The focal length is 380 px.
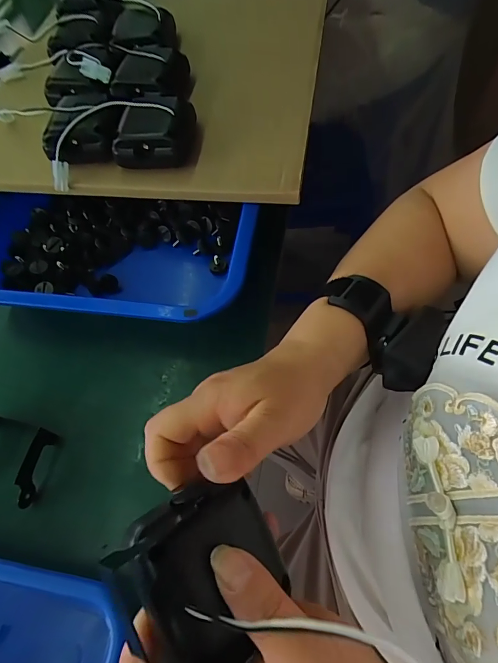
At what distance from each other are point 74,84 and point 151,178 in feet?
0.47

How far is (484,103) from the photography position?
1.22 meters

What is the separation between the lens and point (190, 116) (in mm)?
345

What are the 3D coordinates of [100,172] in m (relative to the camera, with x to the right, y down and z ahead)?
(-0.134, -0.144, 0.345)

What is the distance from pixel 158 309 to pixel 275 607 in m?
0.20

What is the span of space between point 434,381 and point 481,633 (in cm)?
11.8

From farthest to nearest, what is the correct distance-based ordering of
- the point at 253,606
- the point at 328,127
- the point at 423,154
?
1. the point at 423,154
2. the point at 328,127
3. the point at 253,606

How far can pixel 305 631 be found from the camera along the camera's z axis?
5.82 inches

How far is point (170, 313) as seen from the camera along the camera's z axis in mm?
287

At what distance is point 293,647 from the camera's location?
0.15 metres

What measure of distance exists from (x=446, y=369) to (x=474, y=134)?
4.872ft

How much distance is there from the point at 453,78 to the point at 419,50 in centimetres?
10.9

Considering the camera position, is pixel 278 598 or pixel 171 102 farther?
pixel 171 102

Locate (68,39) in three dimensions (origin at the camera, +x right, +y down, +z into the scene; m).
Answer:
(-0.197, -0.318, 0.415)

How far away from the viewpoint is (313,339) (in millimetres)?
246

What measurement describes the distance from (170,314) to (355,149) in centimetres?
85.8

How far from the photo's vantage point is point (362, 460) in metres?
0.35

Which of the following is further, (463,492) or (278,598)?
(463,492)

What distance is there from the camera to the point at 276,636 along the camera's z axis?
14.9cm

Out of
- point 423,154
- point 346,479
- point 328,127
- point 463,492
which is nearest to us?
point 463,492

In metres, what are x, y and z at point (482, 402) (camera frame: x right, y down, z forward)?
(0.116, 0.035, 0.189)

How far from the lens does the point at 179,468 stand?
8.10 inches

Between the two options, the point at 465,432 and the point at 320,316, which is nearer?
the point at 465,432
